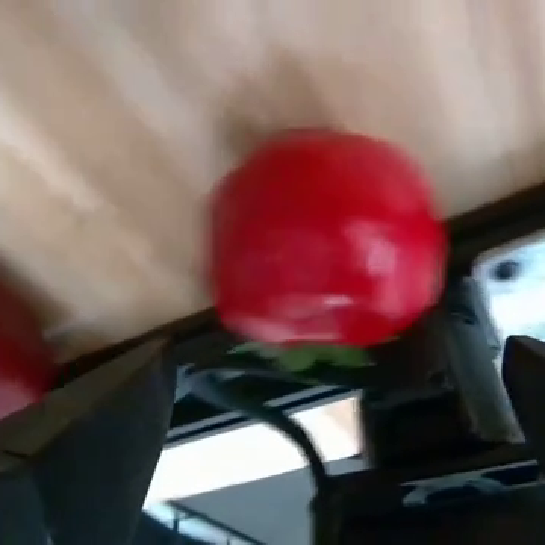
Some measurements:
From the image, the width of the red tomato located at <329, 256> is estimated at 6.5 cm.
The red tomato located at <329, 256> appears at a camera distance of 12.0 cm.
